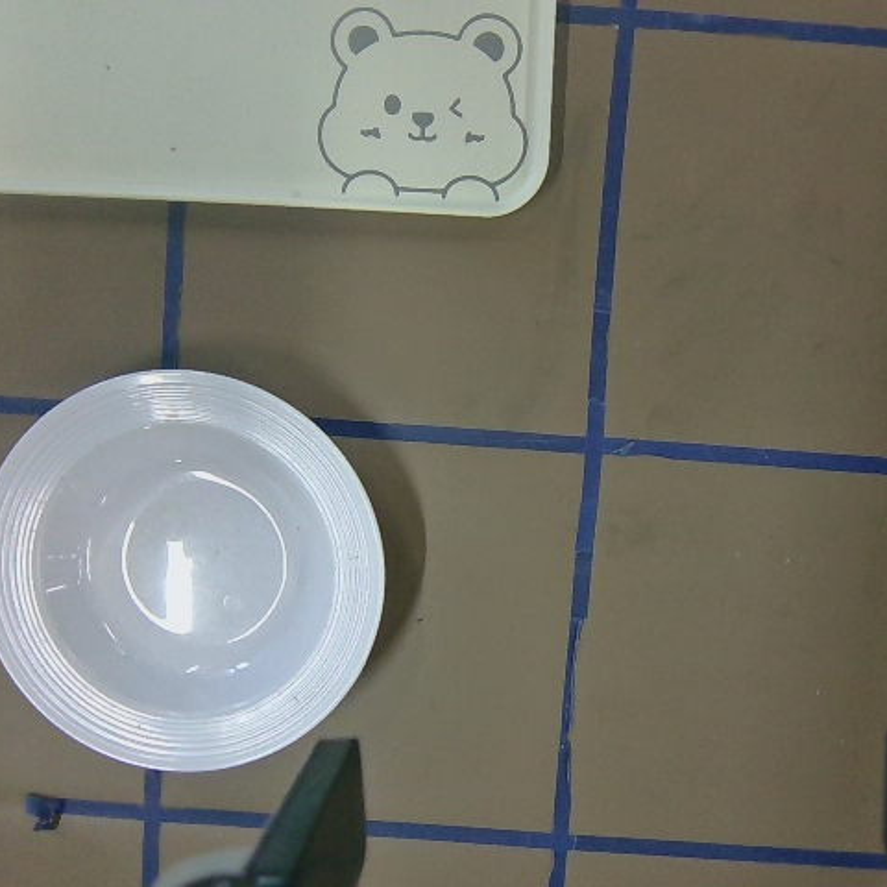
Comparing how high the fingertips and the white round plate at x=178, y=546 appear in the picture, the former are lower.
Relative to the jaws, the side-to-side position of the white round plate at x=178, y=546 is 9 inches left.
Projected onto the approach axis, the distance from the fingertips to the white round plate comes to 13 inches.
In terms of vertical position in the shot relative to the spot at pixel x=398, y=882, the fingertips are further up.
